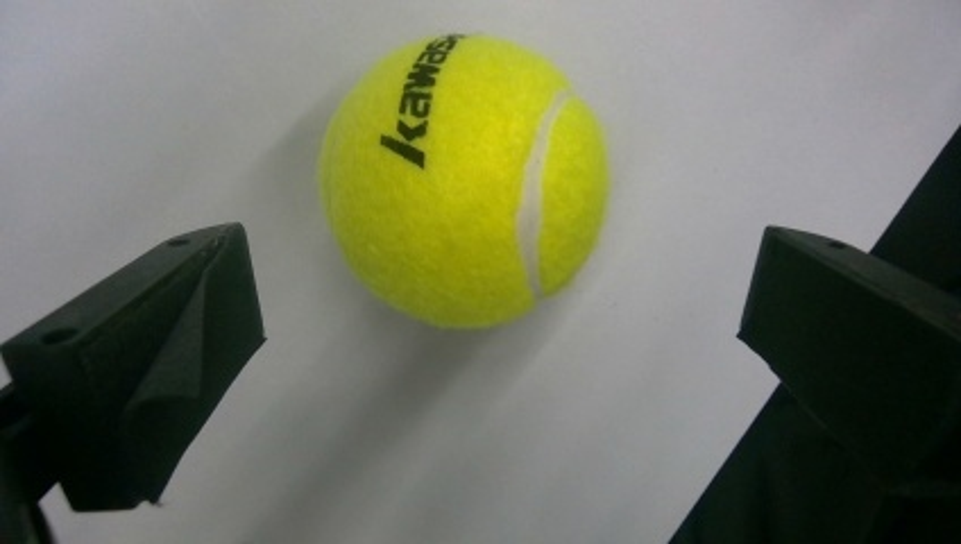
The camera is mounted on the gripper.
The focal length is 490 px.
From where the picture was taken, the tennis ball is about nine centimetres away.
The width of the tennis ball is six centimetres.
